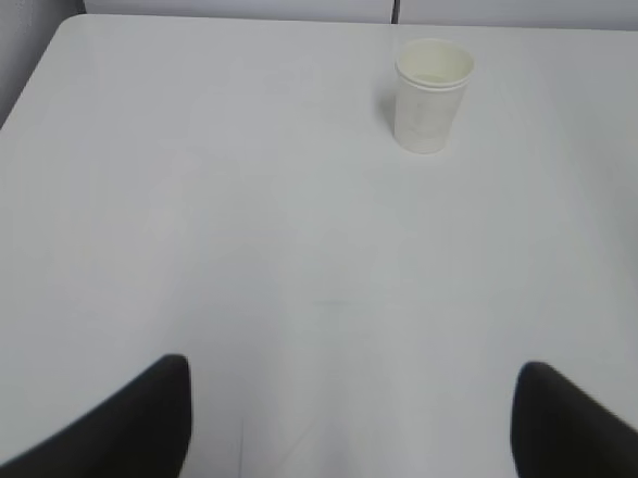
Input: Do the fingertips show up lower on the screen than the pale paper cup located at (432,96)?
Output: yes
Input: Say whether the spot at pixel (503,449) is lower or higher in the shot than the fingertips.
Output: lower
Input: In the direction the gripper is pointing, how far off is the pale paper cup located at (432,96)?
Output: 36.7 centimeters
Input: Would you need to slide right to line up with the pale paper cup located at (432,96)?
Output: yes
